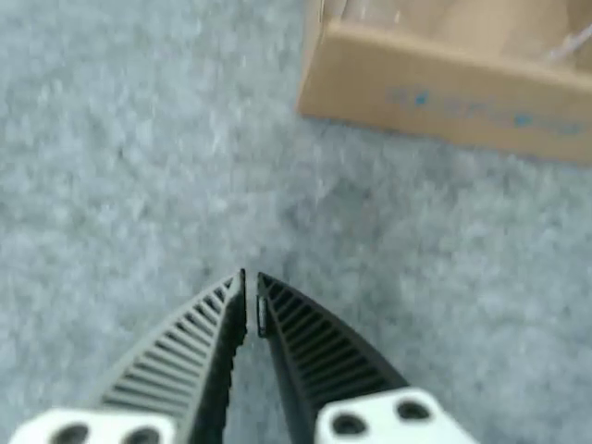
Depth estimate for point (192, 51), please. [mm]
I'd say 175mm.
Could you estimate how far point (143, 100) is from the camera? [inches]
6.6in from the camera.
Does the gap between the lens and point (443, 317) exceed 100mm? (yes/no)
yes
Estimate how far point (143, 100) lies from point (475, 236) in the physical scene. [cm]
My estimate is 14.2cm.
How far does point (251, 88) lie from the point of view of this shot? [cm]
It's roughly 17.3cm from the lens.
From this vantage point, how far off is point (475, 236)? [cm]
Roughly 16.5cm from the viewpoint.
